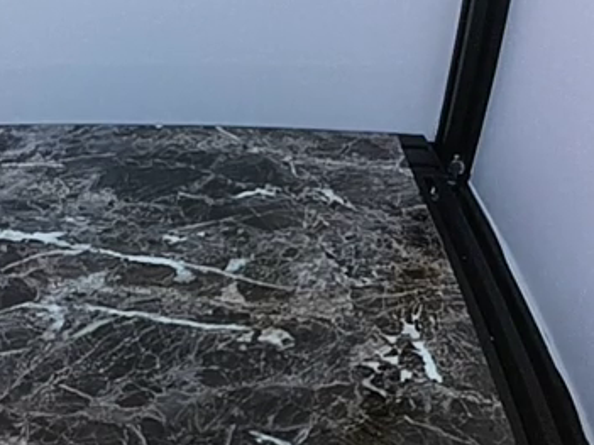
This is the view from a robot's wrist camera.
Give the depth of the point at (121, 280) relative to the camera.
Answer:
296 mm.
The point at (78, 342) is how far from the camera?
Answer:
About 258 mm from the camera.
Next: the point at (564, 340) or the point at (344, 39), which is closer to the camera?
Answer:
It's the point at (564, 340).
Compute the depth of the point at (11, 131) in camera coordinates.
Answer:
Looks like 418 mm.
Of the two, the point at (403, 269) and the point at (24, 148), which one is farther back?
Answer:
I'd go with the point at (24, 148).
